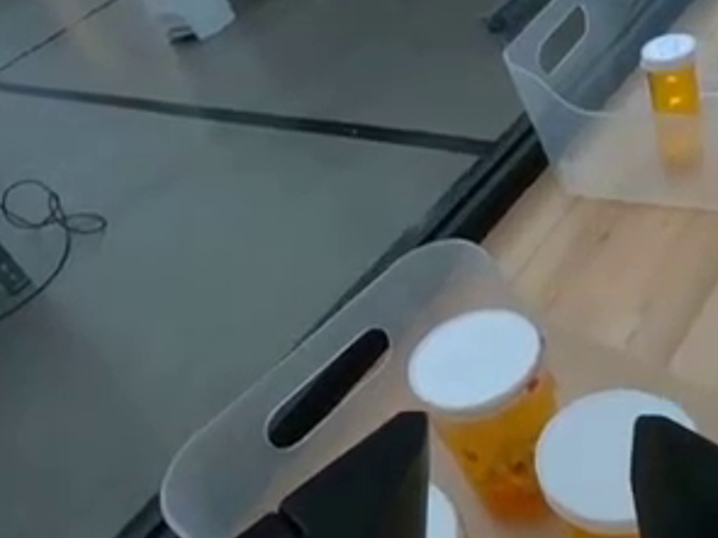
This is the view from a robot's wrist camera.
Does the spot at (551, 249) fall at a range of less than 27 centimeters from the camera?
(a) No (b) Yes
a
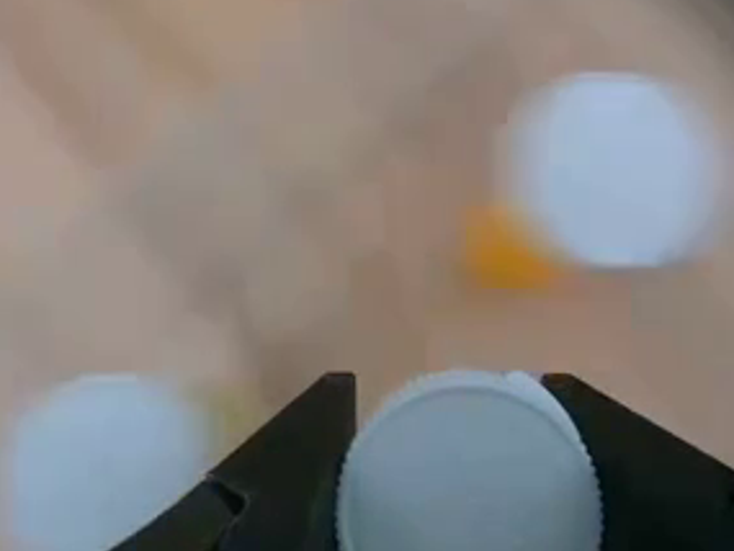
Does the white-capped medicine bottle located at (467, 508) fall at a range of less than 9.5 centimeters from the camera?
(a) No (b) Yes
b
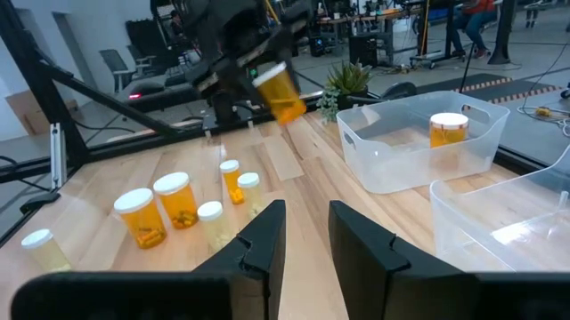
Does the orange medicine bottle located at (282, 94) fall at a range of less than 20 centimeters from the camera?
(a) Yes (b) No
b
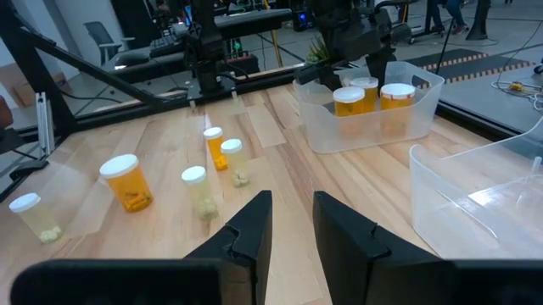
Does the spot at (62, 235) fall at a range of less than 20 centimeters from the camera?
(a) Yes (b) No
b
